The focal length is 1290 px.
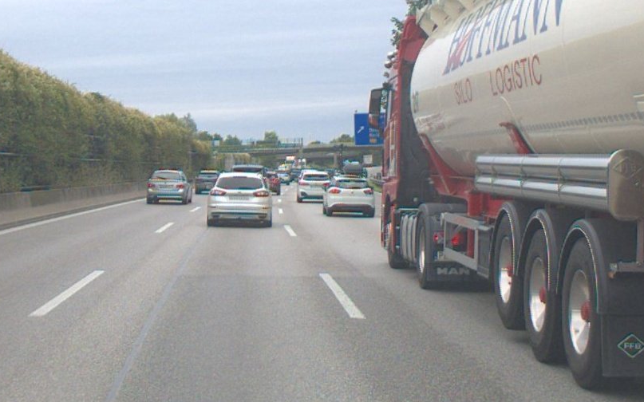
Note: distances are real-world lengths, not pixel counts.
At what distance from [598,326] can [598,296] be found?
223mm

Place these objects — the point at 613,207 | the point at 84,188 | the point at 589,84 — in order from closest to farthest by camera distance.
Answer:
the point at 613,207 → the point at 589,84 → the point at 84,188

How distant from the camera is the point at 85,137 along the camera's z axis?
53.1 m

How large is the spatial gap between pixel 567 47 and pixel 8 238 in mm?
19587

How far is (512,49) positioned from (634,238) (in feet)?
12.5

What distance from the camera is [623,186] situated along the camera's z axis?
8.80 m

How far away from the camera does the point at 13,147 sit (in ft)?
127

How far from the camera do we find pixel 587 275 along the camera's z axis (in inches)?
370

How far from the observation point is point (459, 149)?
16.8 metres

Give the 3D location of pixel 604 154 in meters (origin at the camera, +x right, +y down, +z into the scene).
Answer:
(2.21, -0.35, 10.21)

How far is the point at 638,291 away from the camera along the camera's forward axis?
8198 mm

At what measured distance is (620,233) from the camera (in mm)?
8701

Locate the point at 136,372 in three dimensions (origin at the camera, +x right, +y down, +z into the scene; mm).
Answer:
(-1407, 1237, 9717)

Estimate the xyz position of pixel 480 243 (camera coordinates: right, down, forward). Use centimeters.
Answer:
(191, 49, 1565)

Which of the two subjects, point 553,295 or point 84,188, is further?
point 84,188

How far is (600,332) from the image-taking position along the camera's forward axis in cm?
932

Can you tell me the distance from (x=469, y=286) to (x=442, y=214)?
3.01ft

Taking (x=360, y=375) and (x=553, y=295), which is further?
(x=553, y=295)

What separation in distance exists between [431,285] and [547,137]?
6760 millimetres

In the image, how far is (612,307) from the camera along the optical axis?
8.85 meters

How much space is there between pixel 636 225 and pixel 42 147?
3420 centimetres

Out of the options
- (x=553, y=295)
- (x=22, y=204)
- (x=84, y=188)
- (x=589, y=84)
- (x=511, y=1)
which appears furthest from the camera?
(x=84, y=188)

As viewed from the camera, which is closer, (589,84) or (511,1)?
(589,84)
